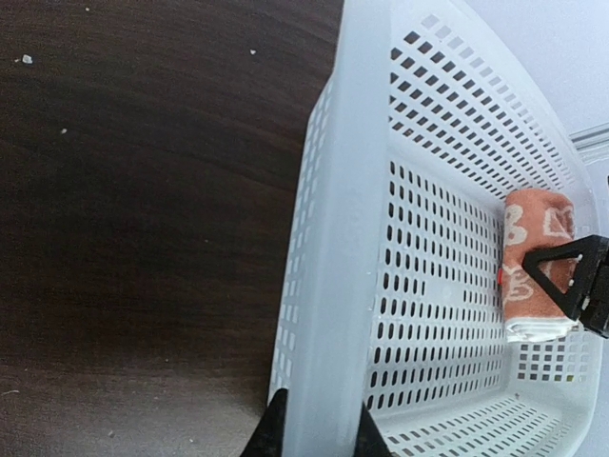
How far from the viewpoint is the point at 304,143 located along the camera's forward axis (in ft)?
0.613

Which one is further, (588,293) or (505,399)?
(505,399)

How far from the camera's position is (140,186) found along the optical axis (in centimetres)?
13.7

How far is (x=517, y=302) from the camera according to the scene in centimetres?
23.8

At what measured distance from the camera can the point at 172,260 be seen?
0.141 m

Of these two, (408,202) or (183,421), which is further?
(408,202)

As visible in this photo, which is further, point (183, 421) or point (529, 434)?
point (529, 434)

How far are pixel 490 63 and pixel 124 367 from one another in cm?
24.1

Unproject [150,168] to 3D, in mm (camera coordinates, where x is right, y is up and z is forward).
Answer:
(-79, 34, 140)

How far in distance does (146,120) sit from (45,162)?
0.056 m

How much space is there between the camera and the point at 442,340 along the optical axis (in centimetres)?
22.5

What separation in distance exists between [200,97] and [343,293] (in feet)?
0.474

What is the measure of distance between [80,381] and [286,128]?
0.176m

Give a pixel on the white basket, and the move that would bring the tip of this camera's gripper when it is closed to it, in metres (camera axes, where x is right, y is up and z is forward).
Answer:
(333, 238), offset (0.003, 0.053, -0.026)

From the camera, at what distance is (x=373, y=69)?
0.256ft

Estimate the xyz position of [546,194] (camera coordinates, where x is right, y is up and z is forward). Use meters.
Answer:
(0.212, 0.039, 0.235)

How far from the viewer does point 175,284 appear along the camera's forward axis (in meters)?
0.140

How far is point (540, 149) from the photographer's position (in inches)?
7.85
